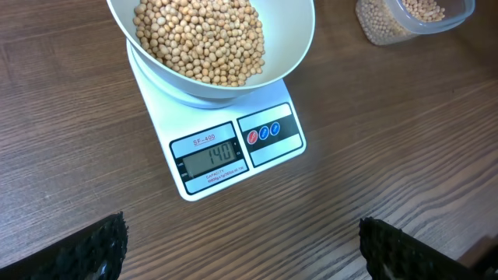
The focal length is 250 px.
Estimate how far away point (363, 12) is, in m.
0.368
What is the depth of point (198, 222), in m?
0.256
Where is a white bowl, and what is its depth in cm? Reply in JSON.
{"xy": [285, 15], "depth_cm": 25.1}
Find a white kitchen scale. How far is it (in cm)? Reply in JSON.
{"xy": [229, 137], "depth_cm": 26.3}
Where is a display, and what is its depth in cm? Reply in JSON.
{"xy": [212, 158], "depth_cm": 25.5}
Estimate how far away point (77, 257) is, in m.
0.068
